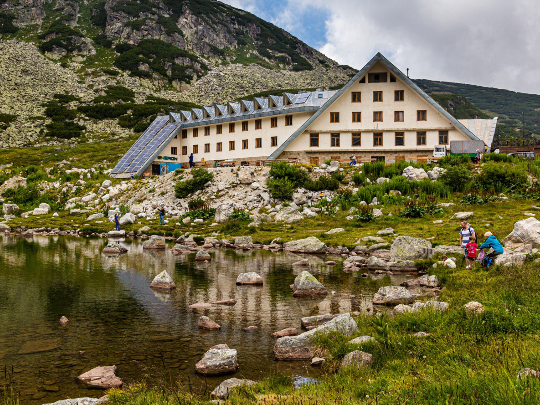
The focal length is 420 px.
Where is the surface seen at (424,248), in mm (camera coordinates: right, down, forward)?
(9137, 2748, 25178)

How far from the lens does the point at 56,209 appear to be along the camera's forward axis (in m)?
58.0

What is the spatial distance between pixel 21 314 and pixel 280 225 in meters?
28.1

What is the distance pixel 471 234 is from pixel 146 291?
15.7m

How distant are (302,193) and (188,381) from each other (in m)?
39.4

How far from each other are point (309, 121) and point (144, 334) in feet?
161

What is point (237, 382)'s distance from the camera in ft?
28.7

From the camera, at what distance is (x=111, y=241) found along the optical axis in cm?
3665

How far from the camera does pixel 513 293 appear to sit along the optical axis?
39.3 ft

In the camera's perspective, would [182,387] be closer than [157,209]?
Yes

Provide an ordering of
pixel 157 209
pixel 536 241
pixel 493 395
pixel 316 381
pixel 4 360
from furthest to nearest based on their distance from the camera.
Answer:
1. pixel 157 209
2. pixel 536 241
3. pixel 4 360
4. pixel 316 381
5. pixel 493 395

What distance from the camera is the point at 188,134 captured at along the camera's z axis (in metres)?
73.6

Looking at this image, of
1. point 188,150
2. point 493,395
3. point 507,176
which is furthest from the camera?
point 188,150

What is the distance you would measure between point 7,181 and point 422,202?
200 feet

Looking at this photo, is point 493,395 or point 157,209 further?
point 157,209

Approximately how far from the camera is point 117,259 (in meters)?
28.4

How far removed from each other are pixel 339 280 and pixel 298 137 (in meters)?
40.9

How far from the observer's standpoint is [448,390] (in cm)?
608

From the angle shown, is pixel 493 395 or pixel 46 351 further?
pixel 46 351

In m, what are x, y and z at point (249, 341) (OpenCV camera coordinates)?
(-0.61, 4.14, 12.44)

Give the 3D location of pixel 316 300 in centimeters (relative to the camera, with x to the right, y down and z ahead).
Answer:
(185, 398, 1702)

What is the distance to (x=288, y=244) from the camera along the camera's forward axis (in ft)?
110

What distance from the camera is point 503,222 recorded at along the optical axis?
30.4 m
